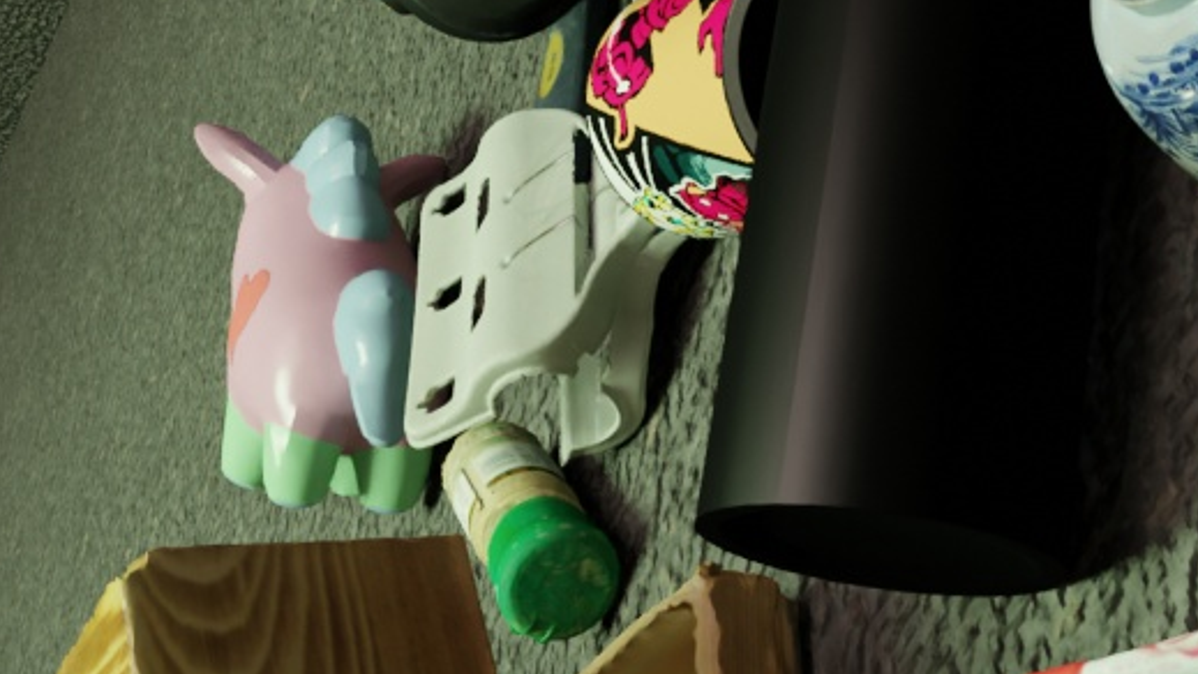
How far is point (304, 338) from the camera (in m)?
0.881
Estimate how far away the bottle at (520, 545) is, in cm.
73.9
